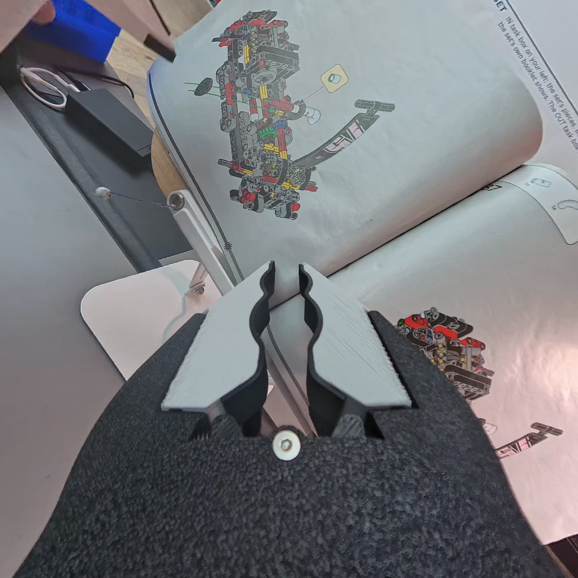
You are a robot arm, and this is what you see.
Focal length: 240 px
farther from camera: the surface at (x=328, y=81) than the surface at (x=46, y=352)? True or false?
False.
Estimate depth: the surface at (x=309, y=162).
Around 15.5 centimeters.
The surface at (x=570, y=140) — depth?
Around 14.9 centimeters.
